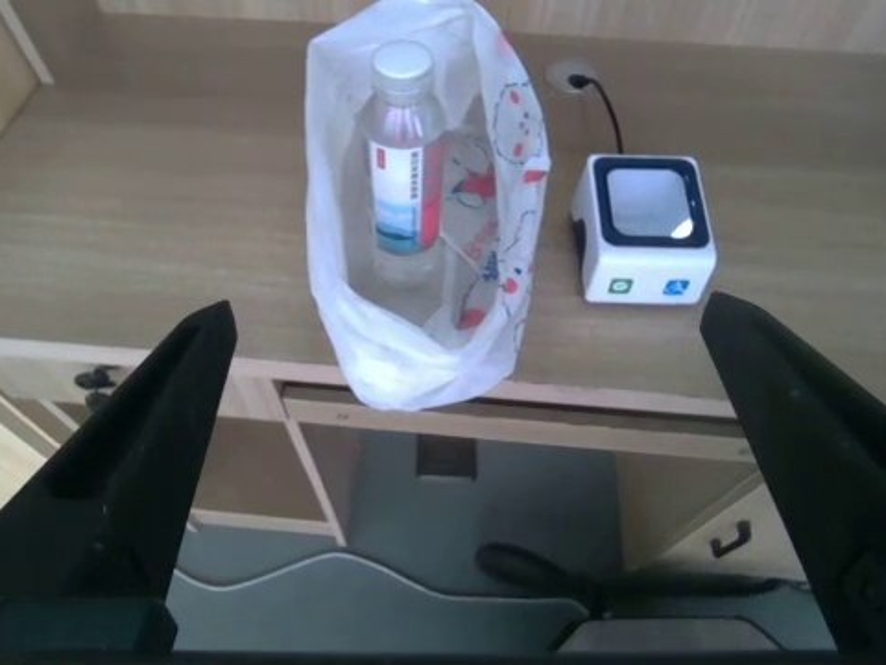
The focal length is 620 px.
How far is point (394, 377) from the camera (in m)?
0.41
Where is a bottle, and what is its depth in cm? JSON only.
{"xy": [403, 120], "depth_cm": 37.5}
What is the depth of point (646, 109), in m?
0.64
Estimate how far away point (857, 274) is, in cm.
51.9
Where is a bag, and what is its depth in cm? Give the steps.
Position in the image: (416, 368)
Edge pixels: (306, 206), (541, 202)
Span in pixels = sqrt((541 - 306)^2 + (206 - 202)^2) = 235 px
Physical span ≈ 16.9 cm
Distance = focal length * physical span / span in pixels = 620 * 16.9 / 235 = 44.6 cm
